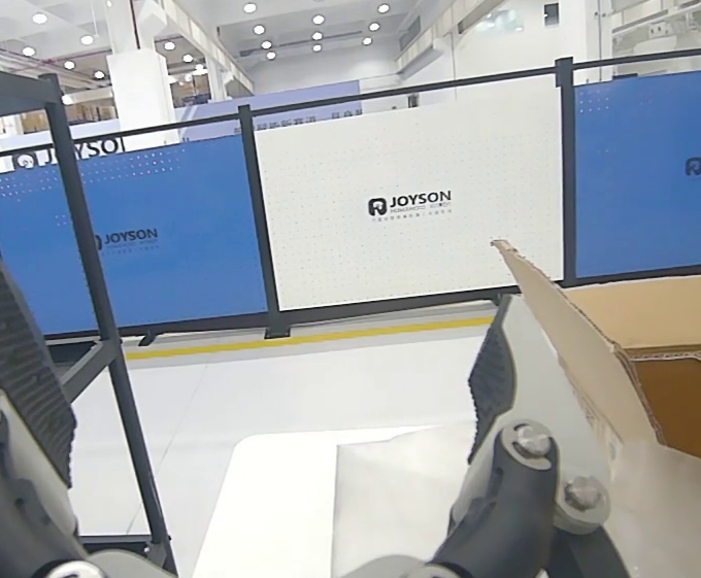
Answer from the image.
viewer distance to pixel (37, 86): 52.3cm.
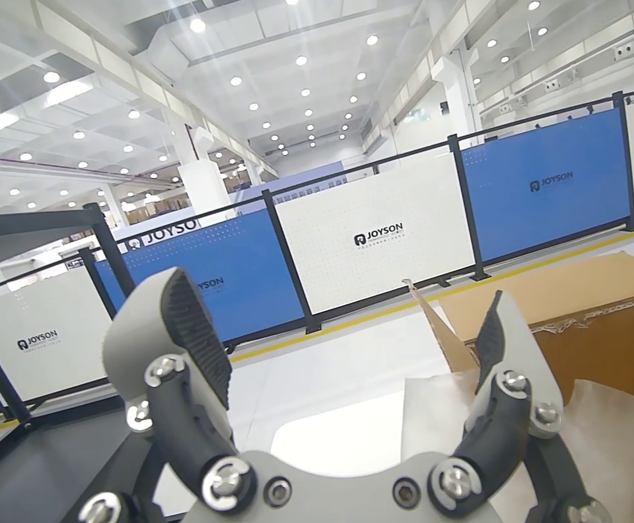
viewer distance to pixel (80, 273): 244.4cm.
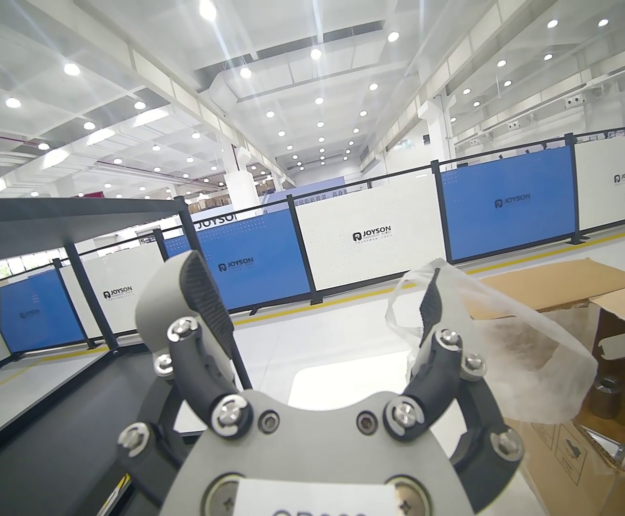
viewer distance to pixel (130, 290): 252.5cm.
